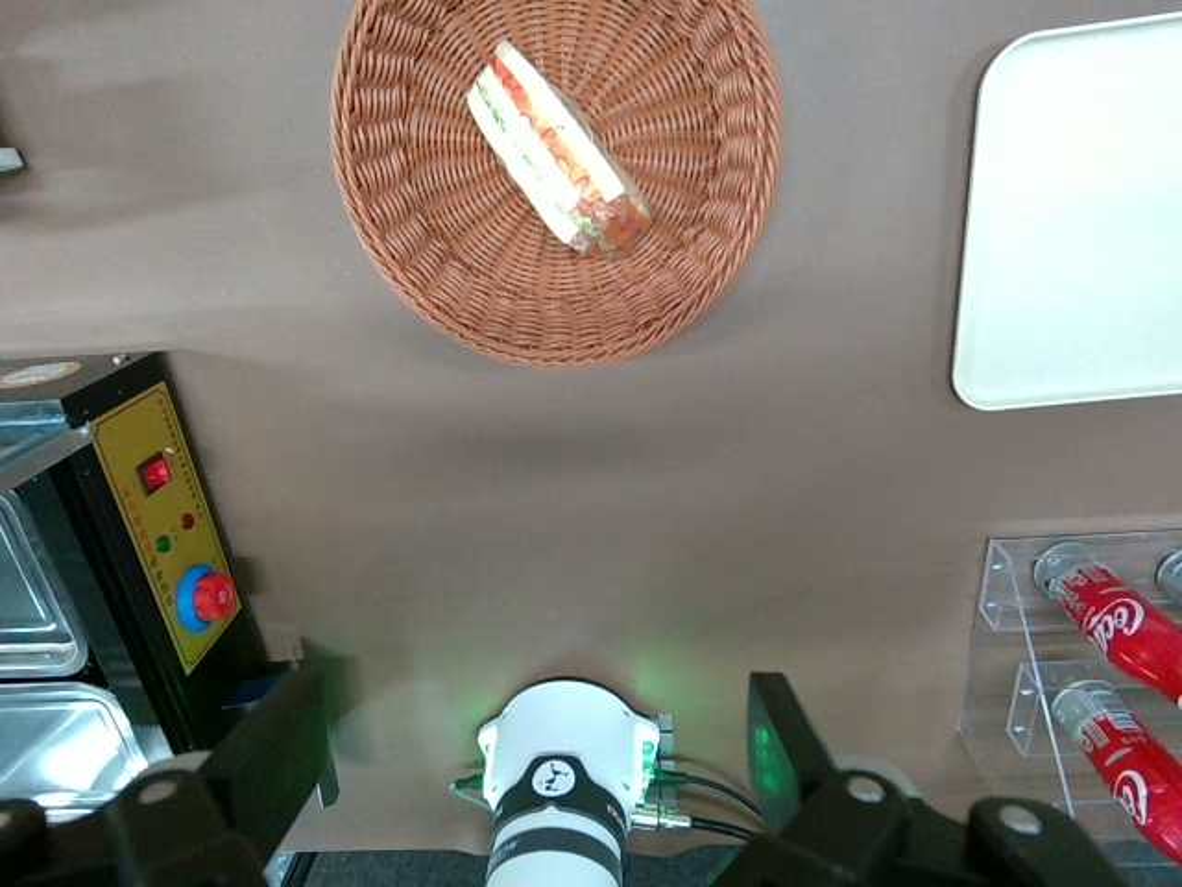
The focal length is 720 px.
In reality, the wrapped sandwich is 5.2 cm wide.
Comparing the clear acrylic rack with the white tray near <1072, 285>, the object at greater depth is the clear acrylic rack.
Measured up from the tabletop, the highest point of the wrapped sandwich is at 12.7 cm.
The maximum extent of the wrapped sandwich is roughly 15.0 cm.
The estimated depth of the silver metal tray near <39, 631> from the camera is 57.2 cm.
